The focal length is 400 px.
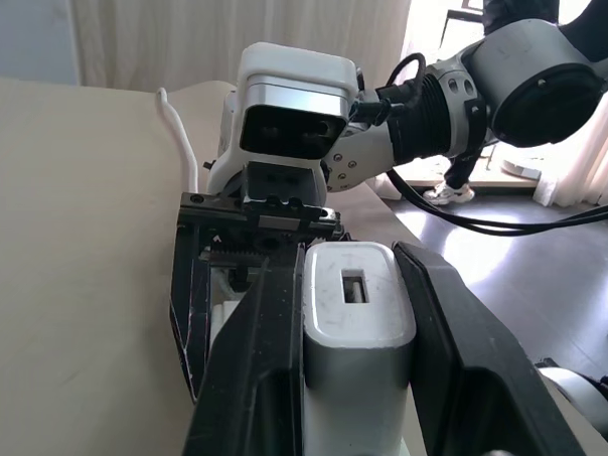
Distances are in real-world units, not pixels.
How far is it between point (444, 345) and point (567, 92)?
0.258m

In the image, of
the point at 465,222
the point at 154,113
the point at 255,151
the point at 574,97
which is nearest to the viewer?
the point at 255,151

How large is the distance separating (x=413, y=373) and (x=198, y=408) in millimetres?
43

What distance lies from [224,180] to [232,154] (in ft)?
0.074

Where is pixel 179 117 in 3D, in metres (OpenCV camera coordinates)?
(-0.151, -0.135, 0.484)

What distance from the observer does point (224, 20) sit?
119.0 cm

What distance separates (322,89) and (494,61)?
0.576 feet

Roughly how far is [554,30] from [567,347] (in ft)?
4.240

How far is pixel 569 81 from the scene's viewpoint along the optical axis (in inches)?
9.55

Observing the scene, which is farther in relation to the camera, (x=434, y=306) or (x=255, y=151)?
(x=255, y=151)

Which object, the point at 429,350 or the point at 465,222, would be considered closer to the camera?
the point at 429,350

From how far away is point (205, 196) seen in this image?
186 millimetres

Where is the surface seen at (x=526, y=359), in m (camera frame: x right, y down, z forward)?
(0.034, 0.020, 0.060)

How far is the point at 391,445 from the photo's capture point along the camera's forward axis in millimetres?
86

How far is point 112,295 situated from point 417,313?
0.609 ft

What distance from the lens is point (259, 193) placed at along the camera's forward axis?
7.12 inches

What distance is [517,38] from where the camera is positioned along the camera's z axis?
0.853 ft

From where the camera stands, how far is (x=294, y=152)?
0.180 metres

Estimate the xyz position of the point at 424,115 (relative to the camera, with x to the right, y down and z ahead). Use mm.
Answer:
(83, -78, 272)

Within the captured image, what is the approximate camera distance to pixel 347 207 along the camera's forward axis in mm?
347

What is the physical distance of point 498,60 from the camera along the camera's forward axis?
264mm

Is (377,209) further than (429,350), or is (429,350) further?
(377,209)

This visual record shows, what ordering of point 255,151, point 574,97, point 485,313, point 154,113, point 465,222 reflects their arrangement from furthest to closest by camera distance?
1. point 154,113
2. point 465,222
3. point 574,97
4. point 255,151
5. point 485,313
